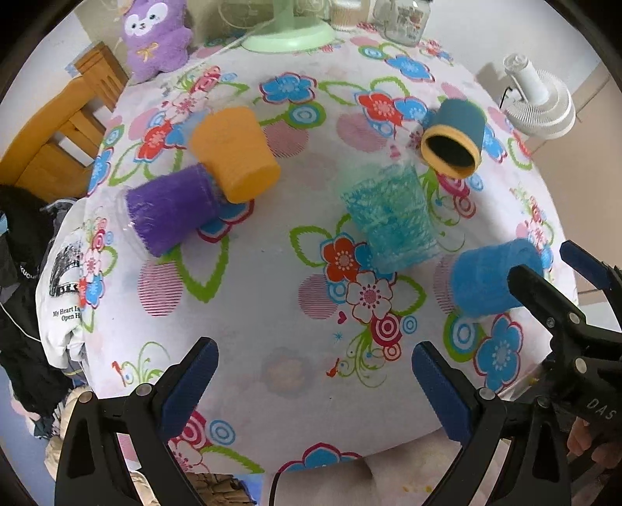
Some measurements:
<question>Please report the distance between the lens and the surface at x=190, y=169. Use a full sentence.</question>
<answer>In camera coordinates, the surface at x=190, y=169 has a depth of 6.5 in.</answer>
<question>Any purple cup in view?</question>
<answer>Yes.</answer>
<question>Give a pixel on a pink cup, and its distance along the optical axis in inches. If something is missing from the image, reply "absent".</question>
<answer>absent</answer>
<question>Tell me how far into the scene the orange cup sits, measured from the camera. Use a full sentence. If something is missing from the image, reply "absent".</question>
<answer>Looking through the camera, the orange cup is about 6.6 in away.</answer>
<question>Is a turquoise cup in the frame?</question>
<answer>Yes.</answer>
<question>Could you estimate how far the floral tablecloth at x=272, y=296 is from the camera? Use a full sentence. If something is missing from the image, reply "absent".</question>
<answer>The scene depth at the floral tablecloth at x=272, y=296 is 7.9 in.</answer>
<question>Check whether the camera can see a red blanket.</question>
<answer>No.</answer>
